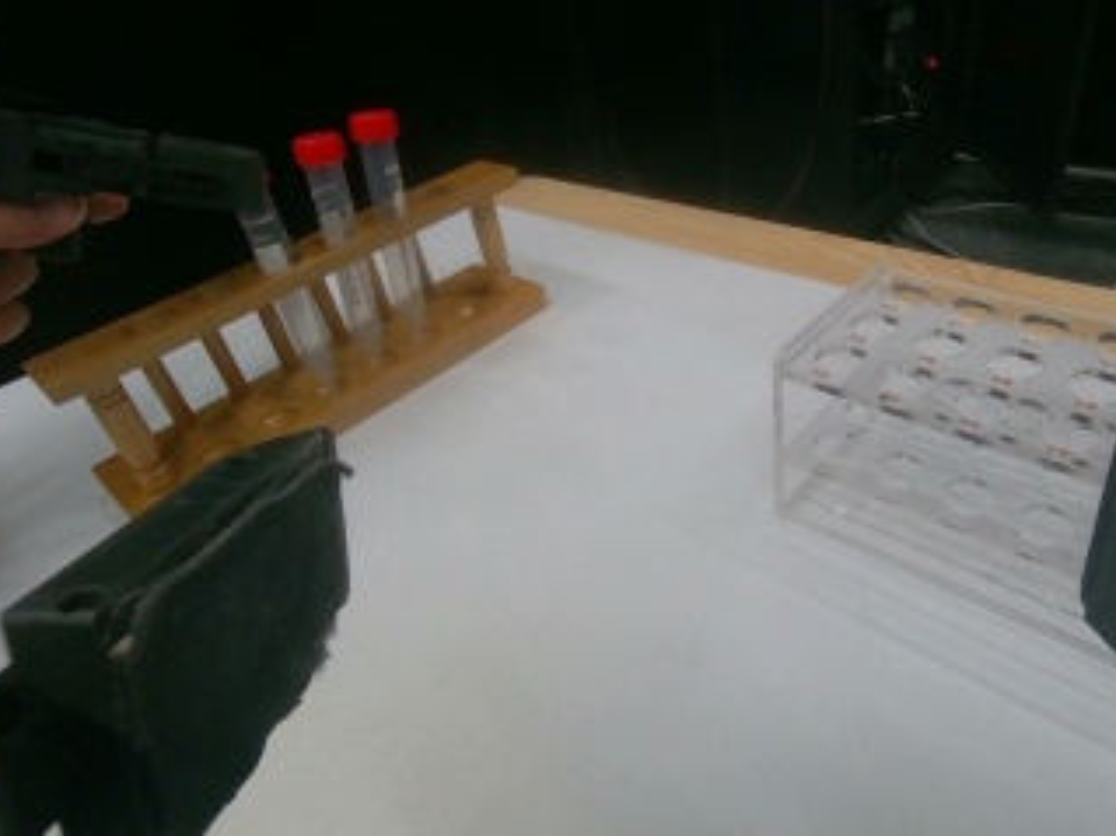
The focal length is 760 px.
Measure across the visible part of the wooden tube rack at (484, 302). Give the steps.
True size: about 21.7 cm
Edge pixels: (105, 429), (506, 254)
Size in pixels = sqrt((506 - 105)^2 + (429 - 254)^2) = 438 px
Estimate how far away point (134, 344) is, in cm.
30.3
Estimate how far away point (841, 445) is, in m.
0.284
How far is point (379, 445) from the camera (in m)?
0.371
